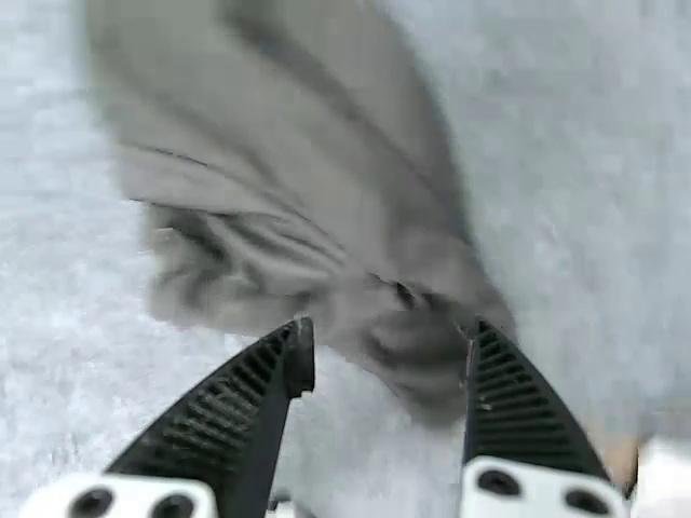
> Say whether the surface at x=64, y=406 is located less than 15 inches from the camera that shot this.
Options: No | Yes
Yes
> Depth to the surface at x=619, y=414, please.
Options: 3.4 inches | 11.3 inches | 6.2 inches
11.3 inches
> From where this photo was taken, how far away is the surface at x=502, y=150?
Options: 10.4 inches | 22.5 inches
10.4 inches
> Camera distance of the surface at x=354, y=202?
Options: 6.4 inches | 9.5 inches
9.5 inches
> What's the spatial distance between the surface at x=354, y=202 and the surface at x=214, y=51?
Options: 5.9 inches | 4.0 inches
4.0 inches
